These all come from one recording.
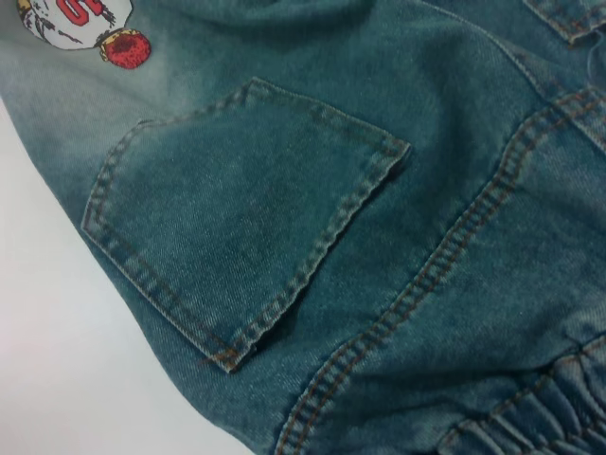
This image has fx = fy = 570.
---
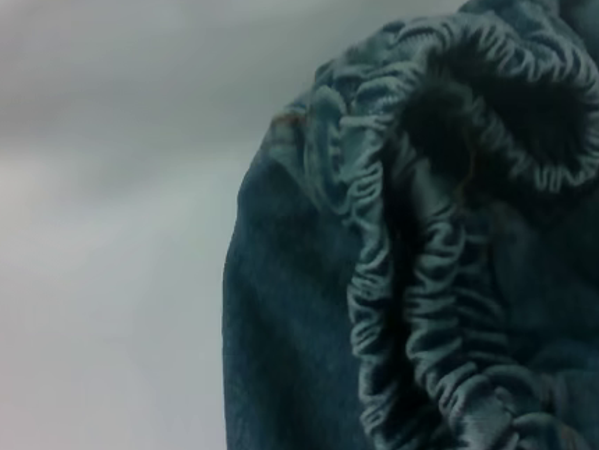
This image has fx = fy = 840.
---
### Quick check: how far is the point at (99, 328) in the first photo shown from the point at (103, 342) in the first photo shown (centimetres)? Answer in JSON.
{"estimate_cm": 0.7}

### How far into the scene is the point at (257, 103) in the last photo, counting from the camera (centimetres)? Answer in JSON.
{"estimate_cm": 29.6}

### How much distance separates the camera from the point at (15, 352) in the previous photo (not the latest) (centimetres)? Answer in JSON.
{"estimate_cm": 27.8}

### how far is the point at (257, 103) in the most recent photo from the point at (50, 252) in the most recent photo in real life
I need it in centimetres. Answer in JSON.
{"estimate_cm": 8.6}

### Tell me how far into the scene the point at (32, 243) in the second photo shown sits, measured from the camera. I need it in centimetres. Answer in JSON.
{"estimate_cm": 29.4}

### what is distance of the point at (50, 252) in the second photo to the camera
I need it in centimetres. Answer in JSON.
{"estimate_cm": 29.2}

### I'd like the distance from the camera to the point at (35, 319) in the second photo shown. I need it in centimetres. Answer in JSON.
{"estimate_cm": 28.6}

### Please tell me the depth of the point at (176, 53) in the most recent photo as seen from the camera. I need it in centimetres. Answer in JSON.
{"estimate_cm": 30.8}

